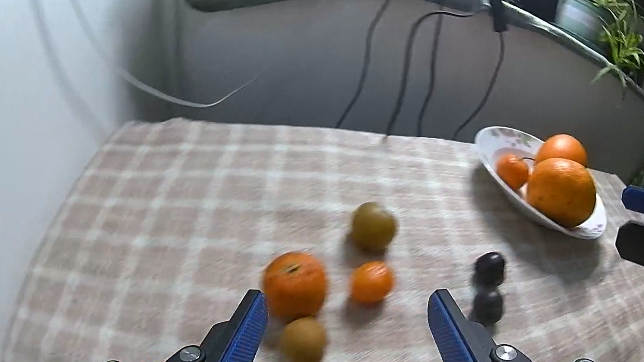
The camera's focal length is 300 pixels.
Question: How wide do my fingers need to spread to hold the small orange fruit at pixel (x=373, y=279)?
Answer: about 2.6 centimeters

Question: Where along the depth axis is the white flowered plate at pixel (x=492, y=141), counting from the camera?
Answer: about 30.5 centimeters

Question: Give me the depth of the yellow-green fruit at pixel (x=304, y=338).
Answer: about 13.8 centimeters

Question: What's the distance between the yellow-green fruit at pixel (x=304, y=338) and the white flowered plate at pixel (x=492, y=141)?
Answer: about 29.1 centimeters

